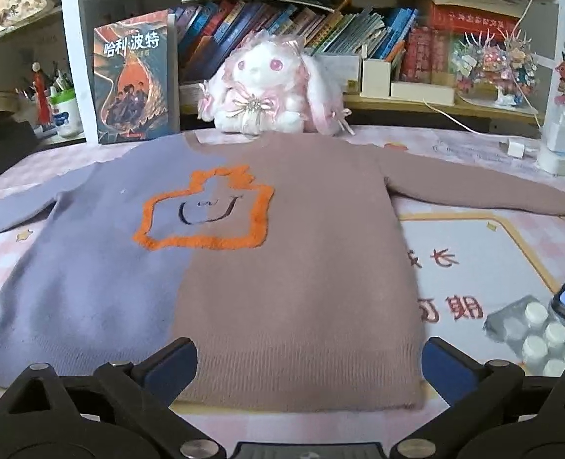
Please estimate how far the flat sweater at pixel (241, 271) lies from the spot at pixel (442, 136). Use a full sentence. The direct distance between the flat sweater at pixel (241, 271) and the spot at pixel (442, 136) works out to 465 millimeters.
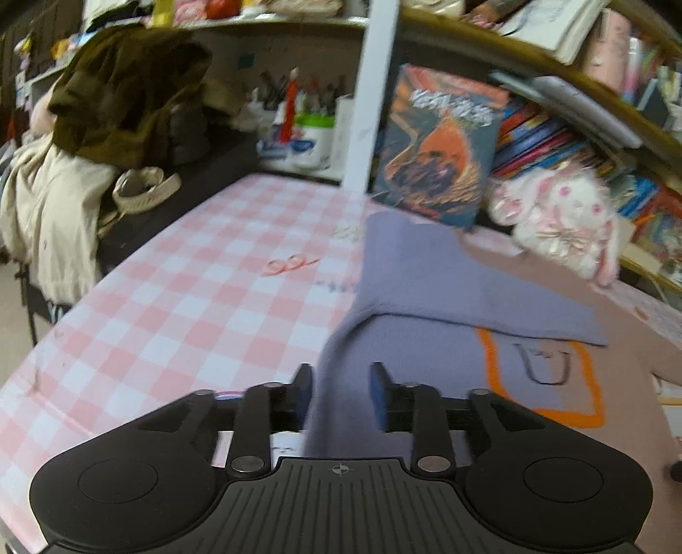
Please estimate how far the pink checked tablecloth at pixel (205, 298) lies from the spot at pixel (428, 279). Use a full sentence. The direct distance between the pink checked tablecloth at pixel (205, 298) and the spot at pixel (428, 279) works out to 208 millimeters.
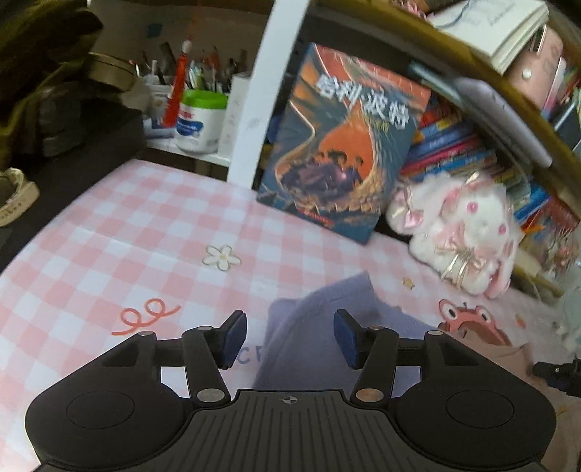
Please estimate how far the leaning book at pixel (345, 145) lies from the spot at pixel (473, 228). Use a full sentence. The direct distance between the leaning book at pixel (345, 145) and the spot at pixel (473, 228) works out to 221 millimeters.
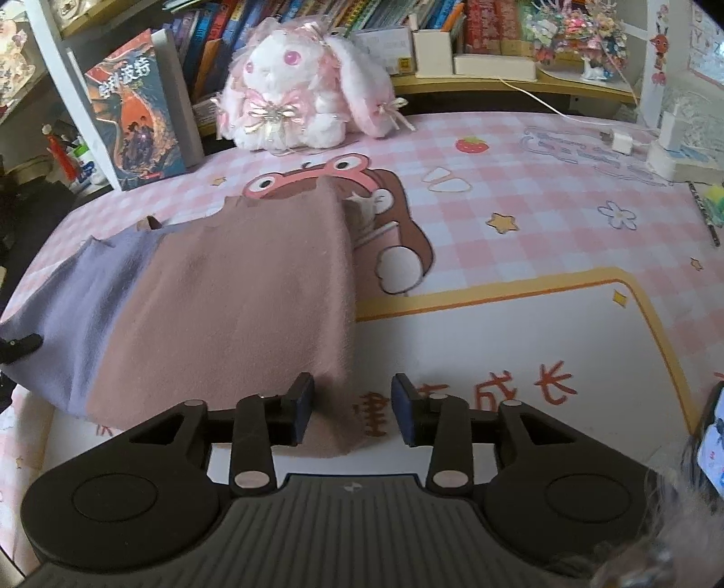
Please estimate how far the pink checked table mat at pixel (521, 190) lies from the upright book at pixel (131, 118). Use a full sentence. The direct distance between the pink checked table mat at pixel (521, 190) and the upright book at pixel (131, 118) works out to 514 millimeters.
